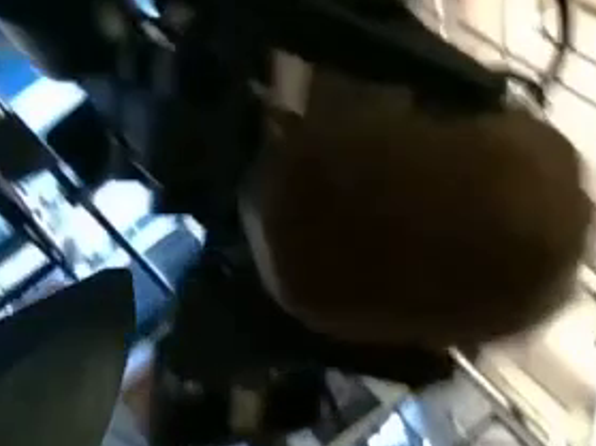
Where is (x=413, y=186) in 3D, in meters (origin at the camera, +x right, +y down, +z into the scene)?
(0.021, -0.007, 0.121)

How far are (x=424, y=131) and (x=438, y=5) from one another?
13.193 feet

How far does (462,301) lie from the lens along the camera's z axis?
121 millimetres

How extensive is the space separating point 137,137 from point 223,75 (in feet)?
0.119

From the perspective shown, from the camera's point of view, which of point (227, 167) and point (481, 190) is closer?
point (481, 190)

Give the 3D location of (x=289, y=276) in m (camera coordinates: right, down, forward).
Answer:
(-0.001, 0.009, 0.127)

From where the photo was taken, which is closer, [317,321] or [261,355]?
[317,321]

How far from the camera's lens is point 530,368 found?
4.605 m

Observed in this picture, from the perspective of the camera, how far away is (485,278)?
4.72 inches

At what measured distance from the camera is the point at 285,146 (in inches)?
5.12

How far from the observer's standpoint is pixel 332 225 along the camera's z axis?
0.406 feet

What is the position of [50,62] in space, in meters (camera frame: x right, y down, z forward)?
(-0.105, -0.068, 0.294)

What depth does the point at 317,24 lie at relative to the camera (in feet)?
0.466

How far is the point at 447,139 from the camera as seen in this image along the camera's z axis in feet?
0.403

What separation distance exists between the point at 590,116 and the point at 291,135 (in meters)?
3.308

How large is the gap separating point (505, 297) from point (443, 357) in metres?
0.021

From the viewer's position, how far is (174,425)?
0.210 m

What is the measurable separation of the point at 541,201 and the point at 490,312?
0.84 inches

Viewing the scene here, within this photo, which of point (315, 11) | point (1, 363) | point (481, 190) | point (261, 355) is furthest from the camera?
point (261, 355)

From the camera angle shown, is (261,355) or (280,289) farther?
(261,355)

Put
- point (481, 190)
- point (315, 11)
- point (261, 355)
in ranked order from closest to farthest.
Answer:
point (481, 190), point (315, 11), point (261, 355)

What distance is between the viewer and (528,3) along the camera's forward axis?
3164 mm

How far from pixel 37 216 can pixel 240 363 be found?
2783 millimetres
